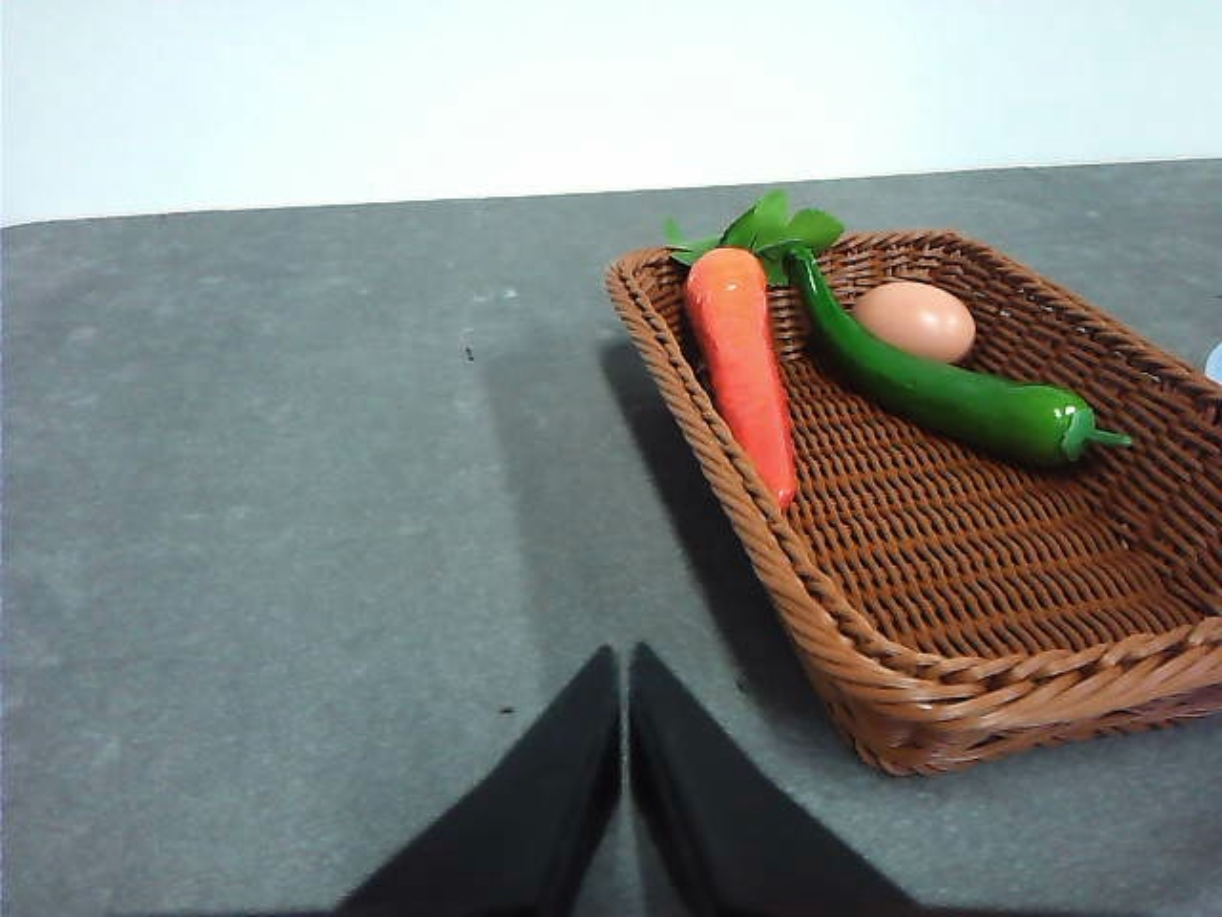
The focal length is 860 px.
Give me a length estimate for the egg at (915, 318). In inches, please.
2.1 inches

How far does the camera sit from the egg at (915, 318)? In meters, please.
0.407 meters

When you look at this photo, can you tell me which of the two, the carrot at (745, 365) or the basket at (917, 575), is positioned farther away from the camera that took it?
The carrot

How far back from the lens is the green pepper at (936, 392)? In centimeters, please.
37.2 centimeters

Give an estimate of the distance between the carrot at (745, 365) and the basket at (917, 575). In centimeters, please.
10.9 centimeters

